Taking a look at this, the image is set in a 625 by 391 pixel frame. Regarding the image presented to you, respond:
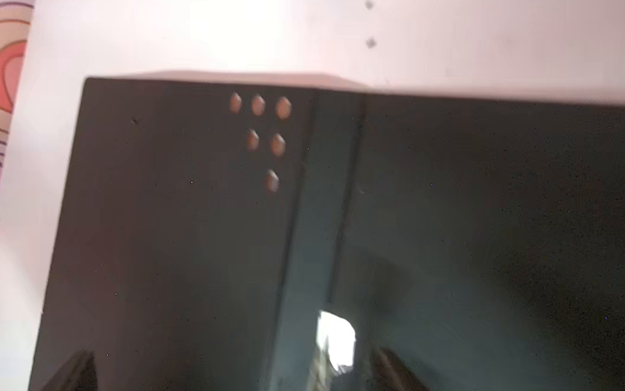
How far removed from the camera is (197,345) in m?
0.19

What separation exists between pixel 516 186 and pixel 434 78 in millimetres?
39

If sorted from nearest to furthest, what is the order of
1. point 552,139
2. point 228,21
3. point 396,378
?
point 396,378 < point 552,139 < point 228,21

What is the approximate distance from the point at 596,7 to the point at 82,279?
0.963 ft

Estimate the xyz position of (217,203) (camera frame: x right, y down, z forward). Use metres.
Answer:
(-0.046, 0.004, 0.184)

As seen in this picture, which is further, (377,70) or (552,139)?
(377,70)

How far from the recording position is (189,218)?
19.6 centimetres

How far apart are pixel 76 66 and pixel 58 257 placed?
153mm

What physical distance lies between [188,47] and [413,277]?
0.16 m

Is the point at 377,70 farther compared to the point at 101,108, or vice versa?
the point at 101,108

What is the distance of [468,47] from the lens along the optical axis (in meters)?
0.13

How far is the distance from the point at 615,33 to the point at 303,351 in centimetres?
13.0

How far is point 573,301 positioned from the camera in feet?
0.39

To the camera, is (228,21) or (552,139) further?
(228,21)

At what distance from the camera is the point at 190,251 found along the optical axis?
19.4cm

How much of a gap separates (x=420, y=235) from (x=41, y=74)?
1.307 feet

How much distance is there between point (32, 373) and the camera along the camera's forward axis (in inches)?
11.87

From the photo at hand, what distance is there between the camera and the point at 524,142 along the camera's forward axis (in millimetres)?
123

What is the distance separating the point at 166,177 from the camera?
0.683ft

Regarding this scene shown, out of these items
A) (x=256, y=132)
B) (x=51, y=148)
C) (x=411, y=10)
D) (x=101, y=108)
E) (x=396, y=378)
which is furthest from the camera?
(x=51, y=148)

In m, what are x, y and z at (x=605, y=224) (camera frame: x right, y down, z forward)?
(0.068, 0.005, 0.114)

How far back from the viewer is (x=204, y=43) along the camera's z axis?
20.5 centimetres

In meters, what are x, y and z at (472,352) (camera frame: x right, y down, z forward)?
(0.043, 0.041, 0.130)
